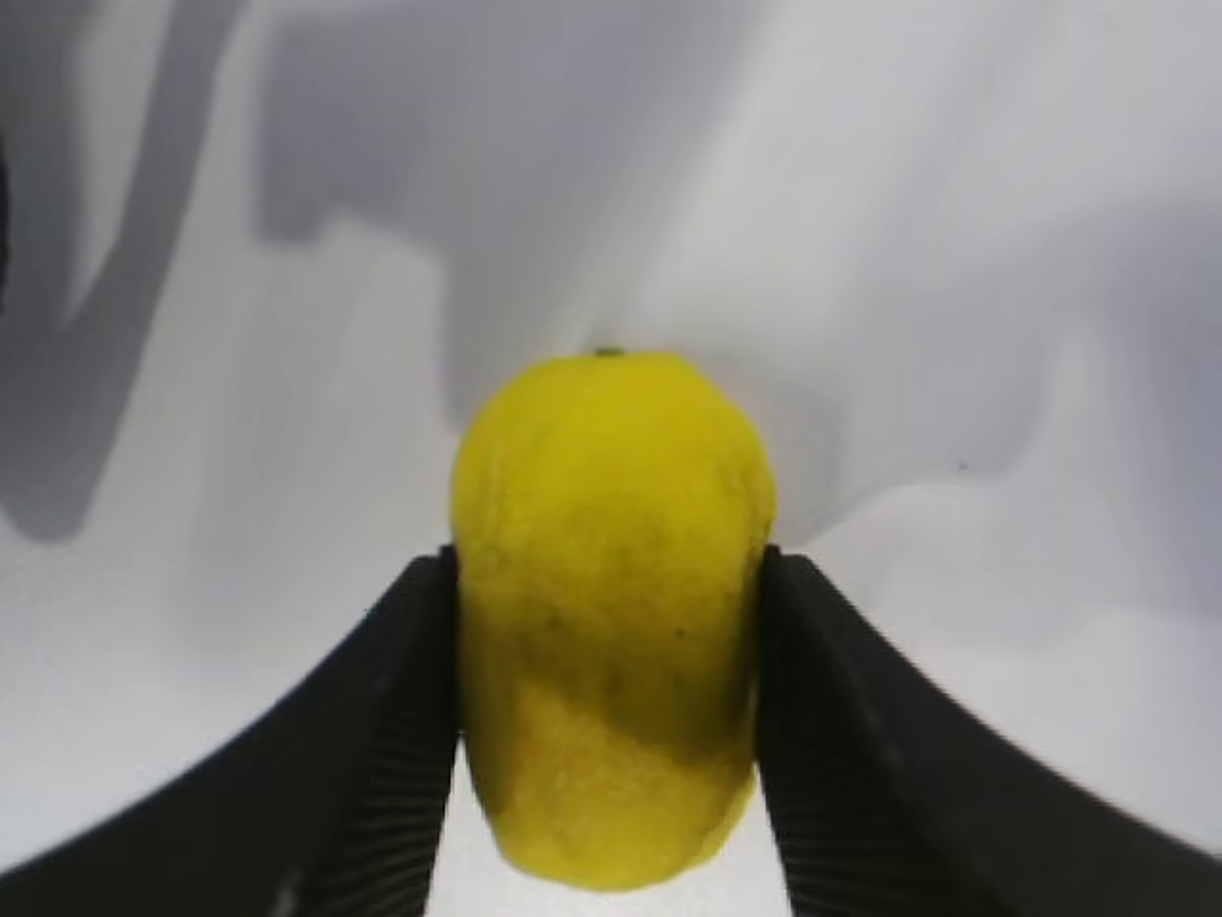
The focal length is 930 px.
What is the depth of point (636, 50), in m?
0.137
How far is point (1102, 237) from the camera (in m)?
0.132
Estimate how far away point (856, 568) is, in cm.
14.0
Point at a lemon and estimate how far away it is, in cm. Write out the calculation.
Position in the image: (613, 491)
Opposite edges: (461, 621), (753, 621)
Size in the image = 753 − 461 = 292 px
Physical size ≈ 3.5 cm
Depth = focal length × physical size / size in the image = 930 × 3.5 / 292 = 11.1 cm
